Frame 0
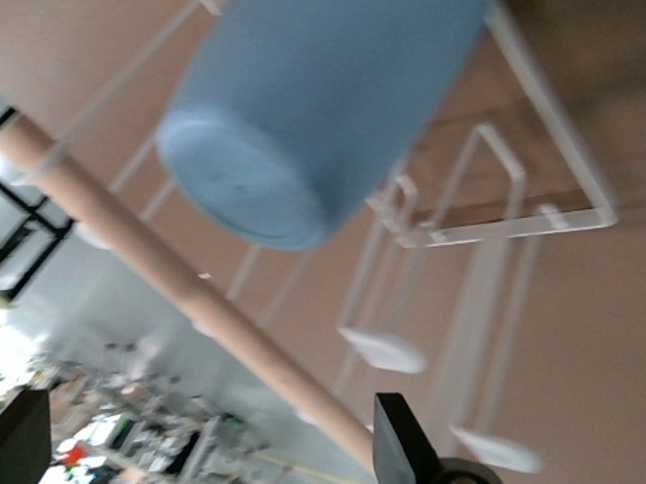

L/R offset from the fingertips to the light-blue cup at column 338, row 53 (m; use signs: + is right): 0.04
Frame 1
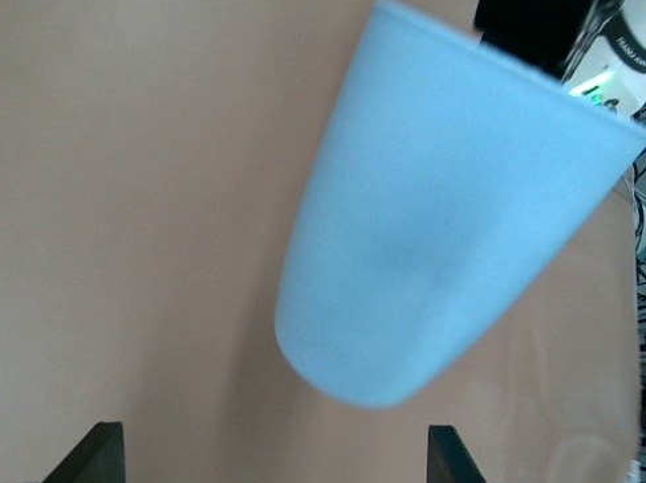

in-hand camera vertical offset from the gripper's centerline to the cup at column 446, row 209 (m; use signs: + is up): 0.07
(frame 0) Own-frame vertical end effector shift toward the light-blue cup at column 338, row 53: up
